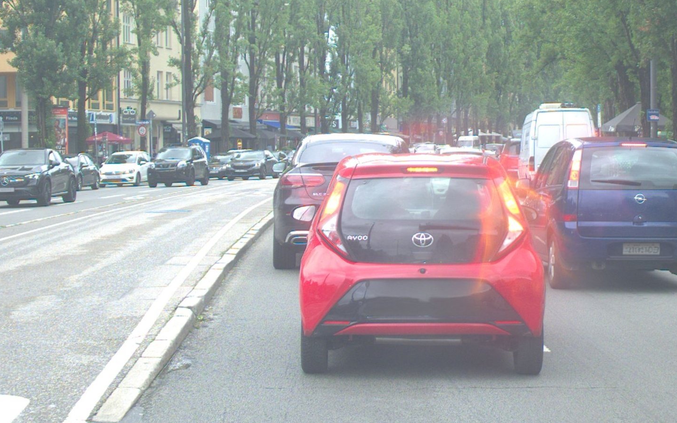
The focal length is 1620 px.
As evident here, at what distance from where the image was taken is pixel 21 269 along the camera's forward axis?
18268 mm

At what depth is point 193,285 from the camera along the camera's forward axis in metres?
16.3

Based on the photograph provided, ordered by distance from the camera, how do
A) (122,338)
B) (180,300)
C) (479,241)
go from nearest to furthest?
(479,241) → (122,338) → (180,300)

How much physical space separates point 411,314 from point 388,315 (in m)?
0.16

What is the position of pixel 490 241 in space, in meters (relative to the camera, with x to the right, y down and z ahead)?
(0.97, 0.19, 10.27)

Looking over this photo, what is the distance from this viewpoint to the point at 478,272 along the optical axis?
10.3 meters

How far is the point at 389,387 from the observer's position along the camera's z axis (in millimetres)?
10341

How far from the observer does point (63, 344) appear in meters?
12.1

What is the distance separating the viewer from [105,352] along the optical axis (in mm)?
11696

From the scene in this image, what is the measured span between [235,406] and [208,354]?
2.24 meters

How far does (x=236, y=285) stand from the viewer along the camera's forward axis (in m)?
17.2

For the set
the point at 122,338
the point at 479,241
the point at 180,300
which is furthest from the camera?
the point at 180,300

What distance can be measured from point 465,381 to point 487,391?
0.39m

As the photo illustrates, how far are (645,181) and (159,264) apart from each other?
19.4ft

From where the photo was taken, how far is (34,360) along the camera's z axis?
11177 millimetres

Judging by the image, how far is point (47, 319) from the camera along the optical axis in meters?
13.5

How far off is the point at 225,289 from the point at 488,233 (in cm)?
596

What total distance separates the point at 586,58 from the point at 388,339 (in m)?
61.6

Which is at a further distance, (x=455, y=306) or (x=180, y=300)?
(x=180, y=300)

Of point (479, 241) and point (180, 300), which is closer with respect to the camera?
point (479, 241)

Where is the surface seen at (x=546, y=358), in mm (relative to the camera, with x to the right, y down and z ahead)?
(1340, 942, 10398)

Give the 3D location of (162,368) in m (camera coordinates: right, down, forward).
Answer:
(-1.18, 1.04, 10.90)

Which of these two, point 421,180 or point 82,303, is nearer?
point 421,180
